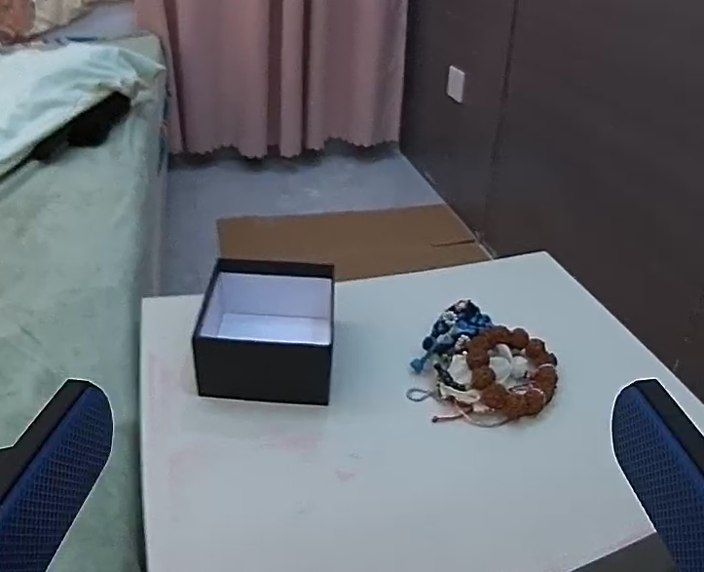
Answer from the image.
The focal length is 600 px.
Is the spot at pixel (579, 46) nearer the camera than the bench near (256, 554) is? Yes or no?
=> No.
how far away is the spot at pixel (51, 376) from the camera in this shot
Measure in cm. Tell me briefly.
=> The camera is 45.0 cm from the spot at pixel (51, 376).
How far into the scene is the spot at pixel (559, 418), counting from the camera? Measure in cm. Tell me briefly.
=> 44.6 cm or so.
Which lies at the greater depth: the spot at pixel (377, 161) or the spot at pixel (447, 201)? Tell me briefly.
=> The more distant is the spot at pixel (377, 161).
How far from the camera would you say the spot at pixel (18, 232) is? Measure in cm. Tell me briefly.
=> Around 64.2 cm.
